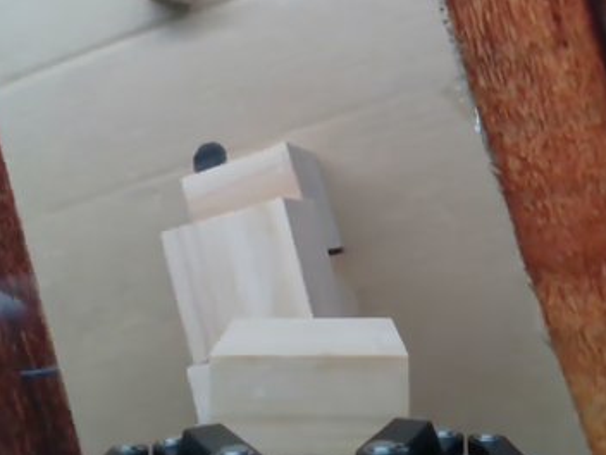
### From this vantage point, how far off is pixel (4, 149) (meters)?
0.504

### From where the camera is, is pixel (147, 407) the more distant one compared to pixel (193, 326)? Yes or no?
Yes.

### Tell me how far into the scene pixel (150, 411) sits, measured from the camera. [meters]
0.479

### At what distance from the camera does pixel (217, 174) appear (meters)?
0.402

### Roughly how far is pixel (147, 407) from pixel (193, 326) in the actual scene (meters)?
0.160

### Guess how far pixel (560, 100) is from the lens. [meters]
0.422

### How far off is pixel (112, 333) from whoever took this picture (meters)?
0.485

